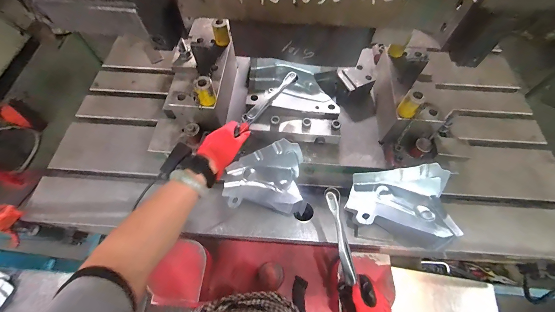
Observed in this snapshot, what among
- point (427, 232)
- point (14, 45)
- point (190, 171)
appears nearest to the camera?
point (190, 171)

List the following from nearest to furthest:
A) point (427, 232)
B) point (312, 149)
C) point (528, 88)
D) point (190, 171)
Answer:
point (190, 171) < point (427, 232) < point (312, 149) < point (528, 88)

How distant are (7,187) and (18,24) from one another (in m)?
1.034

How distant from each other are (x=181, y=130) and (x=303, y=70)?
37.7 centimetres

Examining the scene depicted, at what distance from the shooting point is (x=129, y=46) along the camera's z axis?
86.8cm

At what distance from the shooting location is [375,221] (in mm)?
538

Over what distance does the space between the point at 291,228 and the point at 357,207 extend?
0.162 metres

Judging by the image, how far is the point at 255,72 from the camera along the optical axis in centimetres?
66.5

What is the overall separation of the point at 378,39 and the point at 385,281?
0.484m

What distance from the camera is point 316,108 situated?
0.648 m

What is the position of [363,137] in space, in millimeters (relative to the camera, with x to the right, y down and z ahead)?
(235, -51, 674)

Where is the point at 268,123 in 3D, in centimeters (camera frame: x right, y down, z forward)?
(-2.3, -8.3, 63.8)

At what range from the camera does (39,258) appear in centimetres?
64.1

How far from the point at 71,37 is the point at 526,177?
8.950ft

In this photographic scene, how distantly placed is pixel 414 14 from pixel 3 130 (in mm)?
2360

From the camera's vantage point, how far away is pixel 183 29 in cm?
49.7

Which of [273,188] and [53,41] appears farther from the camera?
[53,41]

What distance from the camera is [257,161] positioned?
1.962 feet

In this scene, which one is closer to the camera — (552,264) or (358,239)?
(358,239)

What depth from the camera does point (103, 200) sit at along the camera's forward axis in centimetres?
62.2

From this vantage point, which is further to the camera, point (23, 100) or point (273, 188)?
point (23, 100)

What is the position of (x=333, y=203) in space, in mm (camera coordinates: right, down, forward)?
(105, 89, 463)

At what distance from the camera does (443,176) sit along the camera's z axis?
0.538 metres
